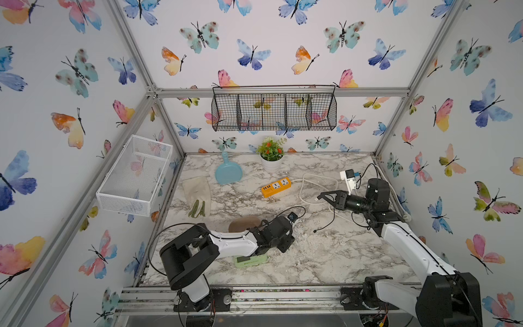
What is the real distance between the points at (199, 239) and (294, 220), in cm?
38.7
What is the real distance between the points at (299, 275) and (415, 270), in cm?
43.8
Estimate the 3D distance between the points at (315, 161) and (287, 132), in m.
0.235
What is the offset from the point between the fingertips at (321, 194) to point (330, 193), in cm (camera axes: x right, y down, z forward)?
2.9, -0.8, -2.6
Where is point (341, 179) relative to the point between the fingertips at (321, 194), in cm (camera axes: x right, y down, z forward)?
6.2, -6.0, -4.2
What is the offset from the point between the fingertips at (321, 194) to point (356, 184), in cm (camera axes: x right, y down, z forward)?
11.1, -4.2, -5.4
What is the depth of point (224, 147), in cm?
124.4
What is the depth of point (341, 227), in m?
0.942
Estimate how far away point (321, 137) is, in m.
1.189
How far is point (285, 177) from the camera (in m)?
1.113
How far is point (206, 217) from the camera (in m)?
0.967
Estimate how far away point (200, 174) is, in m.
1.138
